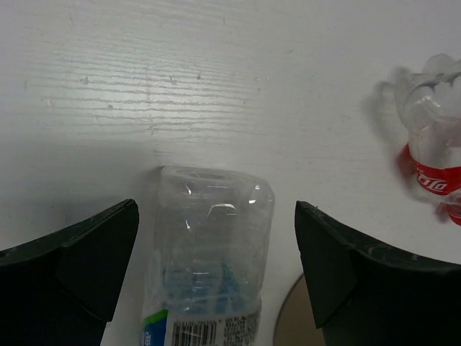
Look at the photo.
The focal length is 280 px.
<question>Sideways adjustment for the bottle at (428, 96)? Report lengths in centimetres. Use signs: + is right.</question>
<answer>14.6</answer>
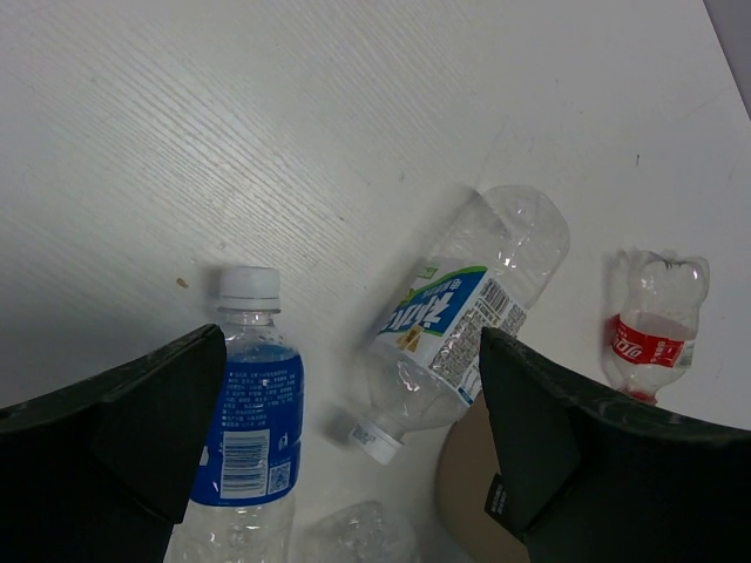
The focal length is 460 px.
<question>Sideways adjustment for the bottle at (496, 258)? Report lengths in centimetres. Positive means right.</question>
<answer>8.2</answer>
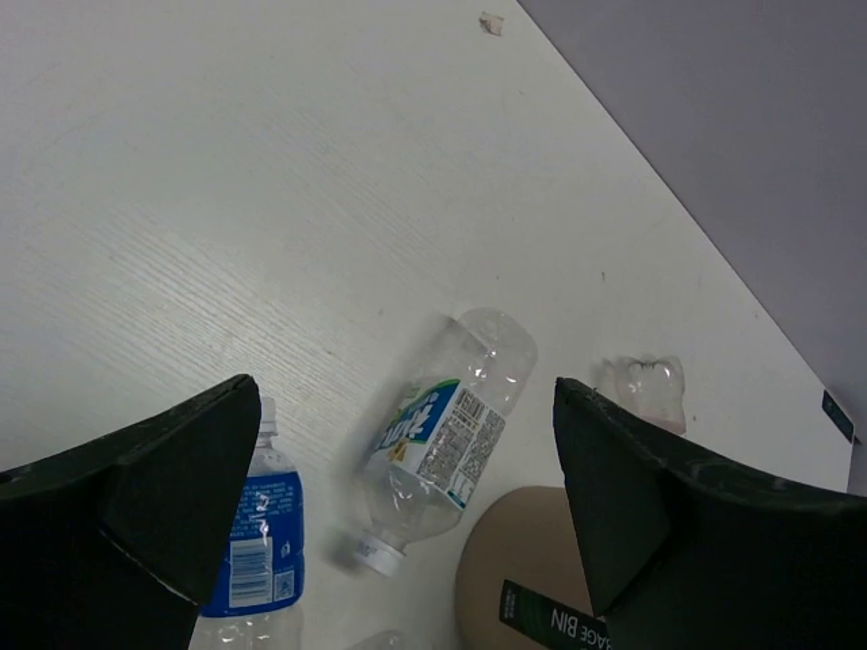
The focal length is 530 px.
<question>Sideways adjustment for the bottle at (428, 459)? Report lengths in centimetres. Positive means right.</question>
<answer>0.8</answer>
